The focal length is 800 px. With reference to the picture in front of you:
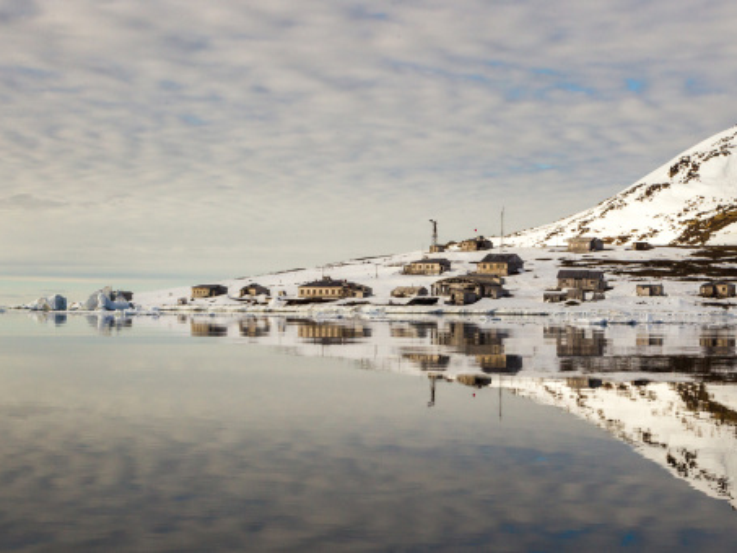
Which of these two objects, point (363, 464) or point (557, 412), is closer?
point (363, 464)

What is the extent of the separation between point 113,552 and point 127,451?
7.21 m

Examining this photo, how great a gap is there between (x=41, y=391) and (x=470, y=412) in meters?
15.3

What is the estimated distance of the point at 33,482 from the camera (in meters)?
15.1

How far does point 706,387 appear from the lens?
2891 centimetres

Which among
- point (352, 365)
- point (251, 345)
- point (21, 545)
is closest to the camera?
point (21, 545)

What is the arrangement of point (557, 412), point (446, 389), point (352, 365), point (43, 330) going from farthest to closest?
point (43, 330)
point (352, 365)
point (446, 389)
point (557, 412)

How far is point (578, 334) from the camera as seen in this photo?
66.7 metres

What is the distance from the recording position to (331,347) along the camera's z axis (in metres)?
51.7

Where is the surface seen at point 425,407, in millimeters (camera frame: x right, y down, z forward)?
(1768, 4056, 24688)

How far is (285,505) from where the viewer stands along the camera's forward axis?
13.4 m

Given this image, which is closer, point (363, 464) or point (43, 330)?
point (363, 464)

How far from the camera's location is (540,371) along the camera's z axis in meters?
34.9

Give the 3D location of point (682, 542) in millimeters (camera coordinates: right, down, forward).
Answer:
(4569, 3875, 11401)

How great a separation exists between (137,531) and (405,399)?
603 inches

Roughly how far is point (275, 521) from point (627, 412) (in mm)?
14116

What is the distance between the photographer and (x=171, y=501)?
13.6 m

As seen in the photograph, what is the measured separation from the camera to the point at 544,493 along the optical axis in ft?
46.4

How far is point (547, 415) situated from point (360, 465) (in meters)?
8.26

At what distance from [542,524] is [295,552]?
3.92 m

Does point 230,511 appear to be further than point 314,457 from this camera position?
No

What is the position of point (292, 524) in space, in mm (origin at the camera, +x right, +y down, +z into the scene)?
(-1161, 3792, 12307)

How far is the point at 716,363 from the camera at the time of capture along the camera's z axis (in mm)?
39083
